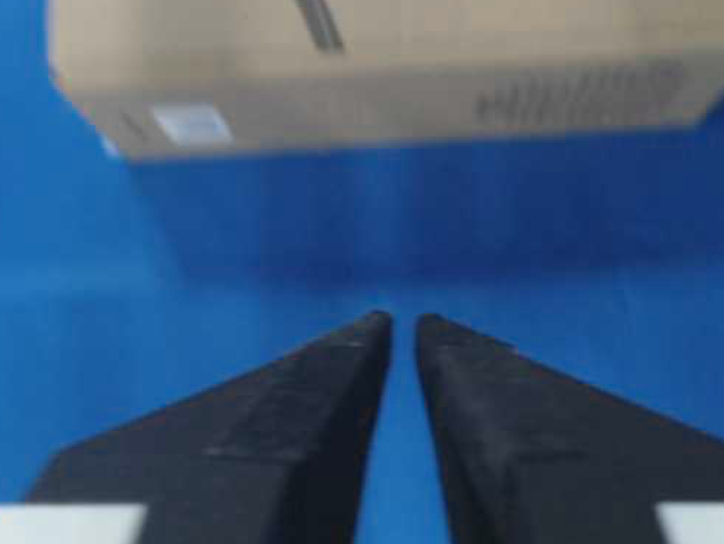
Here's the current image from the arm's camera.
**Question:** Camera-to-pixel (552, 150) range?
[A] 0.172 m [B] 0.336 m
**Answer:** [B] 0.336 m

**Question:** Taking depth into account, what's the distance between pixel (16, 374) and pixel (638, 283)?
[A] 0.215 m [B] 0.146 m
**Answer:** [A] 0.215 m

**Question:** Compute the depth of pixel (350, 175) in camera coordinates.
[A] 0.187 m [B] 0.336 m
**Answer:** [B] 0.336 m

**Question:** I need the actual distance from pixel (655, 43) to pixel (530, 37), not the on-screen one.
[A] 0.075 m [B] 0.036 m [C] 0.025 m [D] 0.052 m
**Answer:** [B] 0.036 m

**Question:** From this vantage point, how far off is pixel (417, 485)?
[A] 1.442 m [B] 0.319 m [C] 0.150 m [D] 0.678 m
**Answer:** [B] 0.319 m

